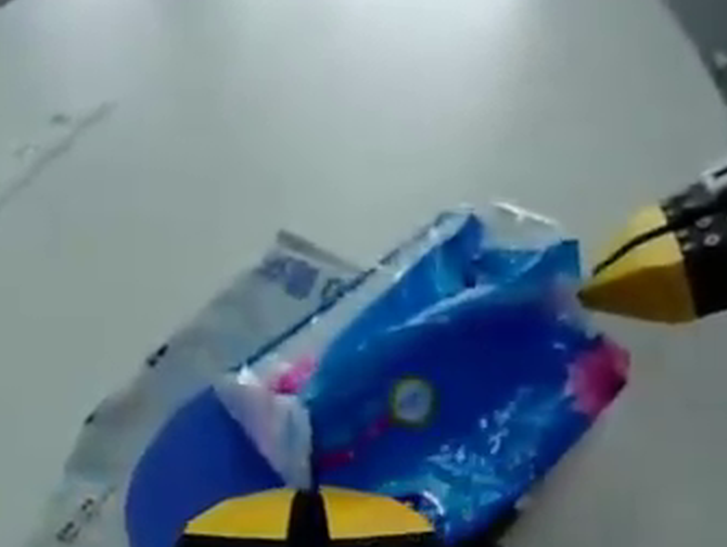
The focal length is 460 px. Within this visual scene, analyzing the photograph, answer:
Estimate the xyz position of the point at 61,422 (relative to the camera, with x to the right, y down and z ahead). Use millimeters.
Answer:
(-134, 67, 167)

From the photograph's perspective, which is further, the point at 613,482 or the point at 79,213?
the point at 79,213

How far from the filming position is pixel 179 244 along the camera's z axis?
9.15 inches

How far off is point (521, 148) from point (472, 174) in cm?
5.6

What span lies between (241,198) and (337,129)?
88 mm

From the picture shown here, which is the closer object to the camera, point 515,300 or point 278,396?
point 278,396

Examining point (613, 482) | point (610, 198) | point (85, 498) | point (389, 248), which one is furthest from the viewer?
point (610, 198)

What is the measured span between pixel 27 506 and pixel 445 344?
7.43 inches

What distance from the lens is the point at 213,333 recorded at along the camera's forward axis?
0.616ft

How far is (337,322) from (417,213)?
105 millimetres

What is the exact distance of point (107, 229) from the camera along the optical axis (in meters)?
0.24

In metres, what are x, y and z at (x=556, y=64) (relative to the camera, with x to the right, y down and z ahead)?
(0.202, -0.210, 0.405)

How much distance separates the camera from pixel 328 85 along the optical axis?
0.34m

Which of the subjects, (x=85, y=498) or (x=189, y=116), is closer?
(x=85, y=498)

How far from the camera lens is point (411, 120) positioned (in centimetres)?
31.3

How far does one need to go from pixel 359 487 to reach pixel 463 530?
0.04 metres

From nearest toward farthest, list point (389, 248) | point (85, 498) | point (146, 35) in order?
point (85, 498), point (389, 248), point (146, 35)

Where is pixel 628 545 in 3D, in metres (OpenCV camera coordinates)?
(0.124, 0.117, 0.154)

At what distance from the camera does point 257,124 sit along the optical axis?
0.30 meters

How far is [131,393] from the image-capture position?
163 mm

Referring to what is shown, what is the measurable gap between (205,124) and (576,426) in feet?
0.94

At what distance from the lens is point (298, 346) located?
16.7 centimetres

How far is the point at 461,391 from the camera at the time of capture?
15.7 centimetres
